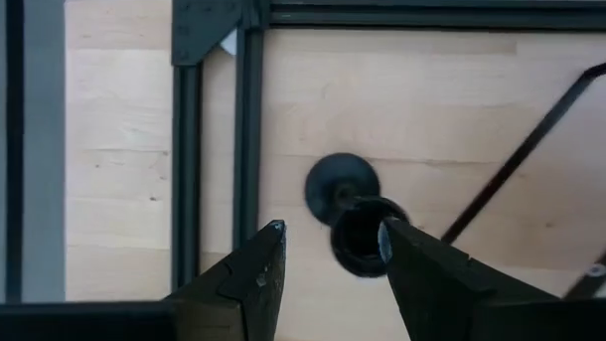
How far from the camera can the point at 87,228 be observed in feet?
1.022

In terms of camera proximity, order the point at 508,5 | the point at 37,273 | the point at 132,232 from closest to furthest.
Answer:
the point at 508,5, the point at 132,232, the point at 37,273

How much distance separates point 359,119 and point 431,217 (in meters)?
0.110

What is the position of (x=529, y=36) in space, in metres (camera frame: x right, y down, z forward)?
(0.198, -0.117, 0.280)

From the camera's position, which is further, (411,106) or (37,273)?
(37,273)

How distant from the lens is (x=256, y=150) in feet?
0.949

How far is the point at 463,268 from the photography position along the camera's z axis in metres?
0.068

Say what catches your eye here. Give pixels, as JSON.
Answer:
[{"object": "candle stick holder", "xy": [350, 207]}]

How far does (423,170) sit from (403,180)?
0.020 m

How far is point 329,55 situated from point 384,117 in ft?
0.247

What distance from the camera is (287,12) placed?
0.275 m

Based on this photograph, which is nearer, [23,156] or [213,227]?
[213,227]

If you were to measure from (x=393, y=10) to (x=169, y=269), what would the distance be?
311mm

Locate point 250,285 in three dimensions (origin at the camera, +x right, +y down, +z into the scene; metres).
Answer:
(-0.010, 0.023, 0.064)

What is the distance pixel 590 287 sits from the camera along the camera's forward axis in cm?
28.8

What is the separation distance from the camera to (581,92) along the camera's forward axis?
0.281 m

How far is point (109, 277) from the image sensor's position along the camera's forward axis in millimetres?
312

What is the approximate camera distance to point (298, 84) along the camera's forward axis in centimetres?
29.2
